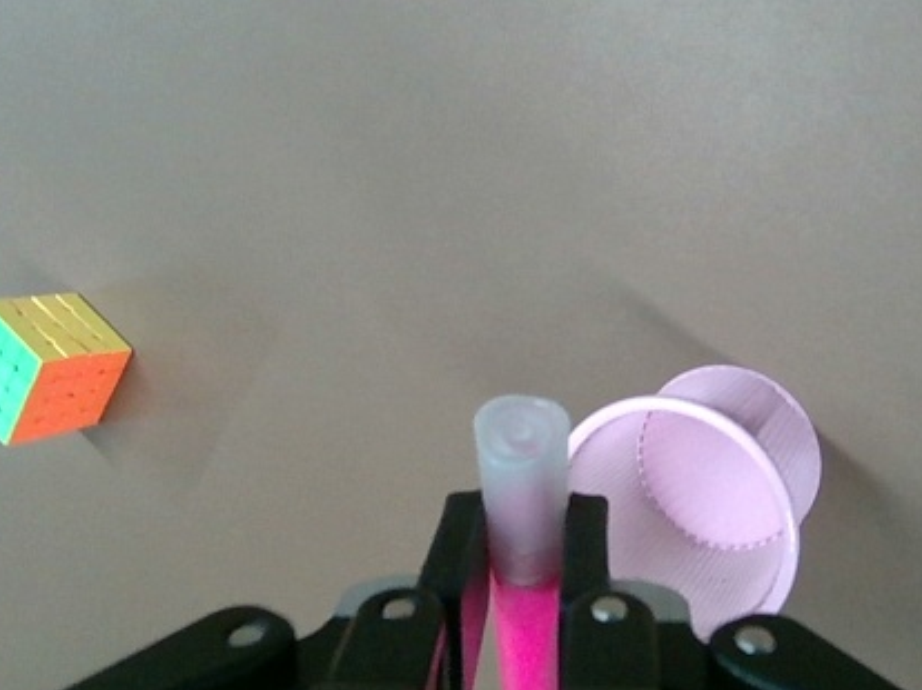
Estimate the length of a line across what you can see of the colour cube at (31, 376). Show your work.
Actual span: about 9.3 cm
Endpoints: (0, 440), (73, 294)
Apparent span = sqrt((73 - 0)^2 + (440 - 294)^2) = 163 px
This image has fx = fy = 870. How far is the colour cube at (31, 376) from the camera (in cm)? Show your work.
Depth = focal length * actual span / apparent span = 870 * 9.3 / 163 = 49.6 cm
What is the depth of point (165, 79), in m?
0.500
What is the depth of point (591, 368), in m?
0.406
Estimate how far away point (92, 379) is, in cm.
50.3
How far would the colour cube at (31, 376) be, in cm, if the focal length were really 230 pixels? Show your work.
Depth = focal length * actual span / apparent span = 230 * 9.3 / 163 = 13.1 cm
